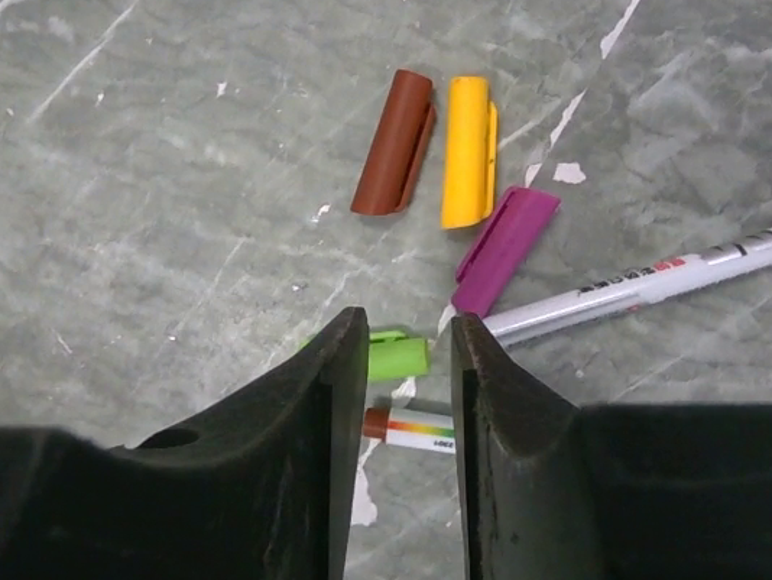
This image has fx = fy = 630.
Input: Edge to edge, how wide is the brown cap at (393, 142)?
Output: 0.6 inches
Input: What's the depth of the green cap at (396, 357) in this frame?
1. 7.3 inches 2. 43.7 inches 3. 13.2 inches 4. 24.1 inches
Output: 1
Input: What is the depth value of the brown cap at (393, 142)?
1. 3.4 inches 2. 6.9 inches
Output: 2
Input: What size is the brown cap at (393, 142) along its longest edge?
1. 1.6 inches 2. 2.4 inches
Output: 1
